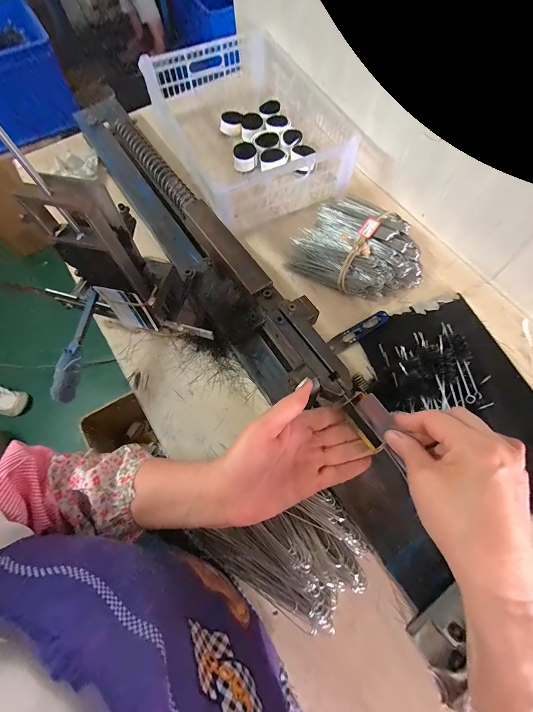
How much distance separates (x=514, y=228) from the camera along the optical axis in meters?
0.442

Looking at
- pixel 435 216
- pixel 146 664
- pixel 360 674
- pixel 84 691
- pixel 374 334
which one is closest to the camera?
pixel 84 691

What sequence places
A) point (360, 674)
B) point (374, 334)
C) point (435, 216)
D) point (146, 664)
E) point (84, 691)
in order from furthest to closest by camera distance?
point (435, 216) → point (374, 334) → point (360, 674) → point (146, 664) → point (84, 691)

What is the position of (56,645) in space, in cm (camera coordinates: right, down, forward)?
(-10.4, 14.3, 14.9)

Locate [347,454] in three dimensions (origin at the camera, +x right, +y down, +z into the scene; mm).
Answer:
(76, 92, 281)

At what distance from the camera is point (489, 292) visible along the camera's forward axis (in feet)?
1.716

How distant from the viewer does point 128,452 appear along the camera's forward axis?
297mm

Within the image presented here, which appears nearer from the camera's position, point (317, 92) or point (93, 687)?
point (93, 687)

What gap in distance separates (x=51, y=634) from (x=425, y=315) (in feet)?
1.762

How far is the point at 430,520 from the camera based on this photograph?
205 millimetres

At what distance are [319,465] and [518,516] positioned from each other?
0.458ft

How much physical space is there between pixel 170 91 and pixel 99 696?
0.863 meters

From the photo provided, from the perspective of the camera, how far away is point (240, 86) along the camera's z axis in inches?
26.81

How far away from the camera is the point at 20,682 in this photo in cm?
13.3

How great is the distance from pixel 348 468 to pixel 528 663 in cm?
14.7

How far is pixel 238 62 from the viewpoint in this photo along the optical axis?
636mm

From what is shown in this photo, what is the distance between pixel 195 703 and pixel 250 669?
69mm

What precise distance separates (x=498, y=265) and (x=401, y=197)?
21.2 centimetres

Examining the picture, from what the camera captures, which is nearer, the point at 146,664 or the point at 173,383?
the point at 146,664

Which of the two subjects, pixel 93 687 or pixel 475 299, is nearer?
pixel 93 687

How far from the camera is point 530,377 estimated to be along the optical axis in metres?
0.462

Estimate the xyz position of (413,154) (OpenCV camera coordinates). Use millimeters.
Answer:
(250, -342, 512)

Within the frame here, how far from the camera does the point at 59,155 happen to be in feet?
1.871
